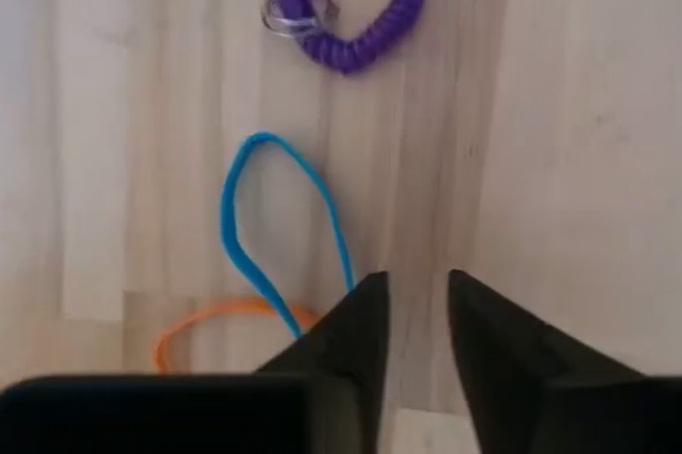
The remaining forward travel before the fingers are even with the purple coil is 3.9 cm.
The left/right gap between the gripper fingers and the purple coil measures 2.1 cm left.
